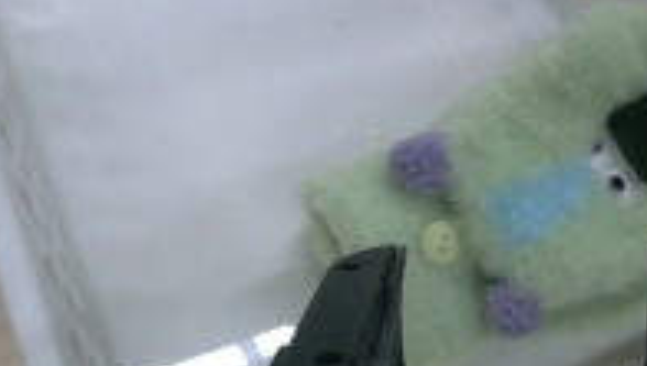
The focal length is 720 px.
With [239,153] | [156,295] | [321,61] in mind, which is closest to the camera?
[156,295]

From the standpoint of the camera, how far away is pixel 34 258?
5.04 inches

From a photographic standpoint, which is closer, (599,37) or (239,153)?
(599,37)

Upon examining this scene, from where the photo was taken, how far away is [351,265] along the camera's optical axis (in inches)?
3.85

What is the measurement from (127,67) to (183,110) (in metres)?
0.02

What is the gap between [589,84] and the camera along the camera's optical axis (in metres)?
0.17

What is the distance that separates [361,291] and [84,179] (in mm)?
152

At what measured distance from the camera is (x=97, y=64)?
0.24m

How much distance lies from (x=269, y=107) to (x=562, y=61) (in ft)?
0.35

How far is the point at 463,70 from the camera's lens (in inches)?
10.40

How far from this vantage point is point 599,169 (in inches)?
6.70

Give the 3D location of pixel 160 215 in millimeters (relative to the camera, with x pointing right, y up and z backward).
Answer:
(-45, -10, -220)

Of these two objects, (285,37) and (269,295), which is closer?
(269,295)

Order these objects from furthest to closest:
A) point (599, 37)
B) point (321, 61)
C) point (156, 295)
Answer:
point (321, 61) > point (156, 295) > point (599, 37)

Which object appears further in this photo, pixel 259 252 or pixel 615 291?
pixel 259 252

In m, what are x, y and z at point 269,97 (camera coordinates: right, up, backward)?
(-0.016, 0.027, -0.246)

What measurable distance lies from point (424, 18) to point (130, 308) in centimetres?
14.8

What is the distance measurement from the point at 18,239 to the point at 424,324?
3.61 inches

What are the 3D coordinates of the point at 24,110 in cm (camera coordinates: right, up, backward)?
(-8.3, 2.0, -23.0)

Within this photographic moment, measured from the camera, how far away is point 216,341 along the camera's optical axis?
0.20 metres

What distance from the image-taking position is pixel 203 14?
0.26m

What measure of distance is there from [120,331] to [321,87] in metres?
0.10

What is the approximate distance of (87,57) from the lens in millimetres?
243
